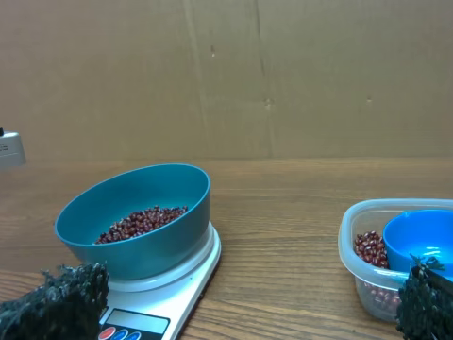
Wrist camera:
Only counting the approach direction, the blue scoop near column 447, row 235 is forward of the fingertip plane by 6.9 inches.
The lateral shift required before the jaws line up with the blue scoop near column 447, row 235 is 7.3 inches right.
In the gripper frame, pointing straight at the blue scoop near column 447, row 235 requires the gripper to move down.
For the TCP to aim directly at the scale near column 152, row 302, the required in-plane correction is 4.2 inches left and 7.0 inches down.
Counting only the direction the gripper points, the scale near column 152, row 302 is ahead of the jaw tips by 5.9 inches.
